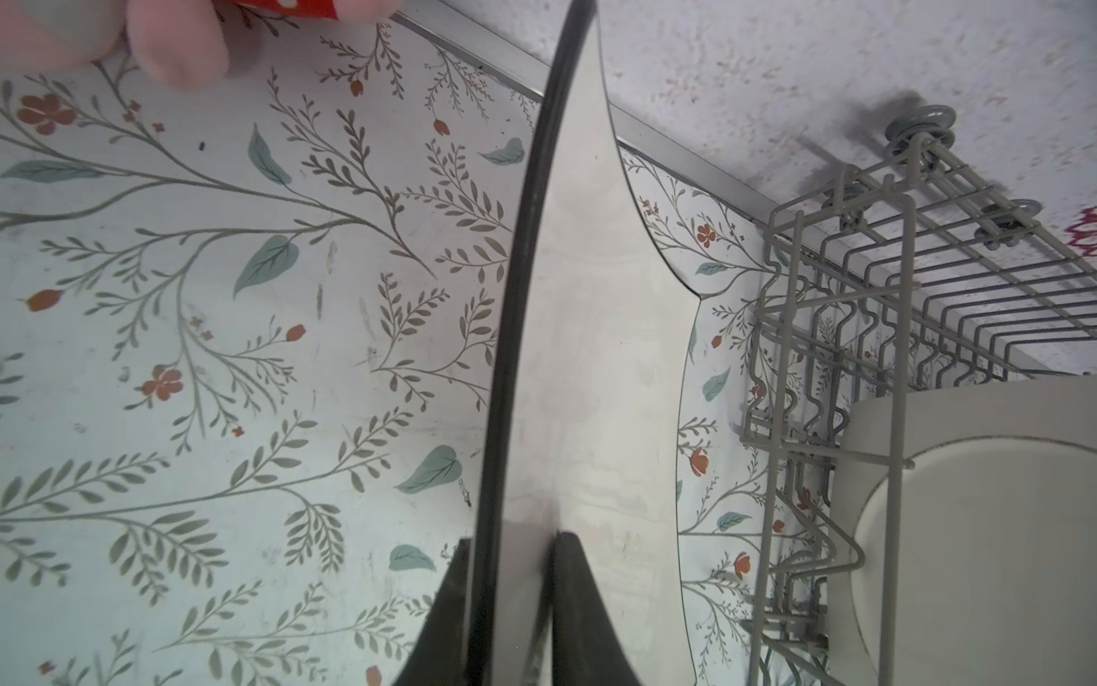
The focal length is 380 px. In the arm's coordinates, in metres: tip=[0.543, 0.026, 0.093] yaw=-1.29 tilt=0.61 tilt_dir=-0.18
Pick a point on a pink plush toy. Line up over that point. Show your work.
Pink plush toy: pixel (177, 53)
Where the gripper would land: (450, 464)
Error right in the image ≈ -0.105 m
Error up in the image ≈ 0.152 m
Image right, in the arm's axes = (cos(yaw), sin(yaw)) = (cos(-1.29), sin(-1.29)) = (0.277, -0.961)
Image up, in the arm's axes = (-sin(yaw), cos(yaw)) = (0.961, 0.277)
Move = error right × image right + error up × image up = -0.105 × (0.277, -0.961) + 0.152 × (0.961, 0.277) = (0.117, 0.143) m
Target = tip + move = (0.543, 0.026) + (0.117, 0.143) = (0.660, 0.169) m
Length of the move = √(0.117² + 0.143²) = 0.185 m
Lined up already (within 0.02 m)? 0.185 ≥ 0.02, so no
